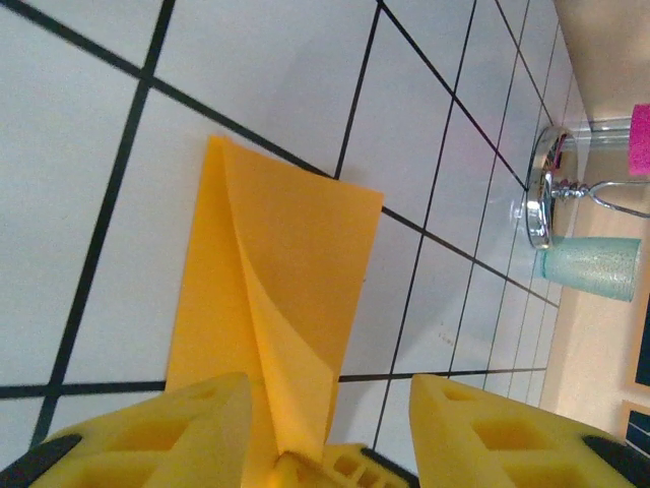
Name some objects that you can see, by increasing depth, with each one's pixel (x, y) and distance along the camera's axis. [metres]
1. chrome metal stand: [554, 192], 0.450 m
2. teal glass cup: [604, 266], 0.467 m

